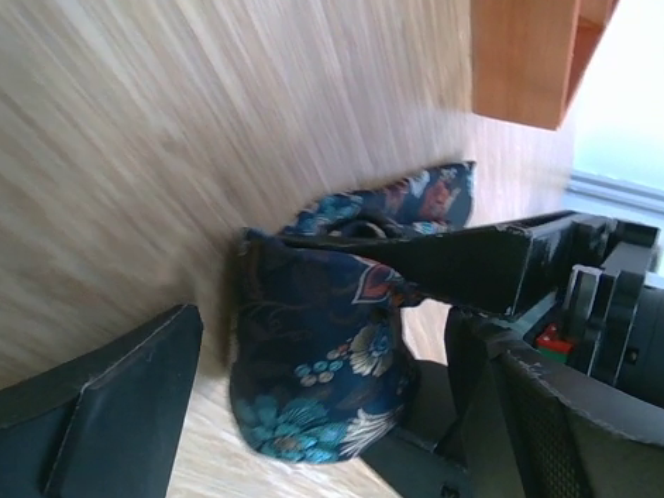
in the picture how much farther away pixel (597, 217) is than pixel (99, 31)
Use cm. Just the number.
9.9
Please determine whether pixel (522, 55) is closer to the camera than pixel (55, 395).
no
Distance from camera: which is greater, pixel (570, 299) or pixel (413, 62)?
pixel (413, 62)
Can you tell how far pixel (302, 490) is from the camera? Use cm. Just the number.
26.5
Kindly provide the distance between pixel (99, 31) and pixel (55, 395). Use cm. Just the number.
6.7
